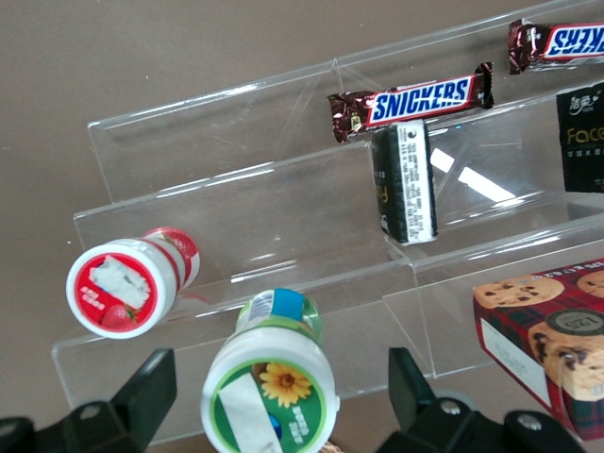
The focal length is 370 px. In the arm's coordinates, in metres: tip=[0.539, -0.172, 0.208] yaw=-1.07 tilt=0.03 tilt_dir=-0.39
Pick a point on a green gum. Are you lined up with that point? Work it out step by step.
Green gum: at (268, 395)
Going straight down, the gripper lands at: (283, 352)
Error right in the image ≈ -0.005 m
Error up in the image ≈ -0.010 m
Image right, in the arm's axes = (cos(yaw), sin(yaw)) = (cos(-1.07), sin(-1.07)) = (0.480, -0.877)
Image up, in the arm's axes = (-sin(yaw), cos(yaw)) = (0.877, 0.480)
Move = error right × image right + error up × image up = -0.005 × (0.480, -0.877) + (-0.010) × (0.877, 0.480) = (-0.011, 0.000) m
Goal = tip + move = (0.539, -0.172) + (-0.011, 0.000) = (0.528, -0.172) m
Distance to move = √((-0.011)² + 0.000²) = 0.011 m
Lined up (within 0.02 m)? 0.011 < 0.02, so yes
